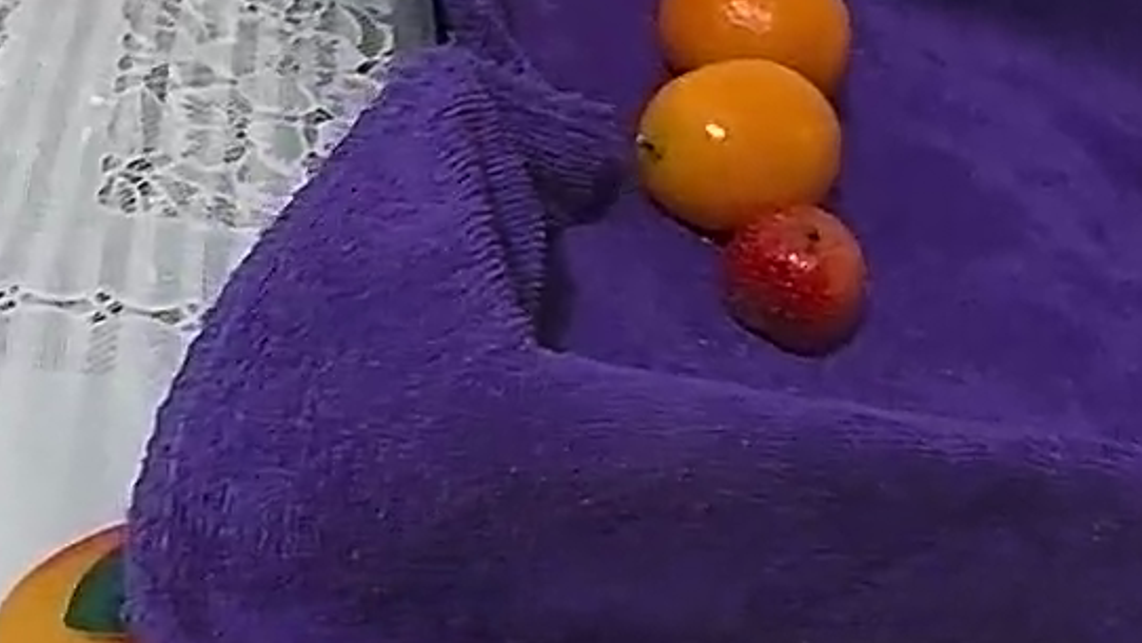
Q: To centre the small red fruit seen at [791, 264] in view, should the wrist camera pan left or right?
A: right
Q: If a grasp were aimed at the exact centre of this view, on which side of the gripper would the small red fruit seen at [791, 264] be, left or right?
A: right
